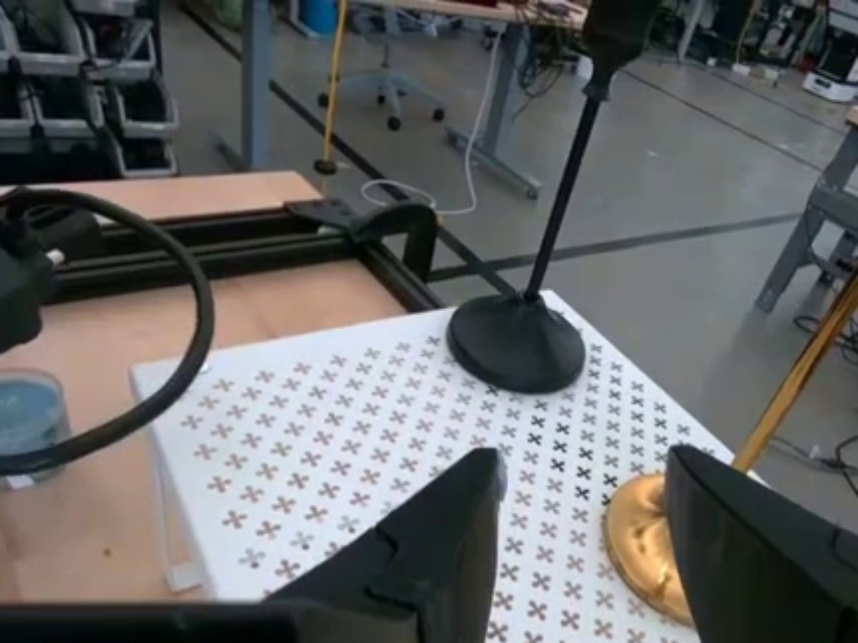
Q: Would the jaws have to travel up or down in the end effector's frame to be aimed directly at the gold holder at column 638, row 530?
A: Go down.
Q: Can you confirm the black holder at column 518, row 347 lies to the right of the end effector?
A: No
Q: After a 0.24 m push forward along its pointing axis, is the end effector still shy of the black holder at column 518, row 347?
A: No
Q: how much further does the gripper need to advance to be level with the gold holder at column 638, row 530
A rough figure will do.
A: Looks like 4 in.
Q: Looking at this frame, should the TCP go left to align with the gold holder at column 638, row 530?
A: No
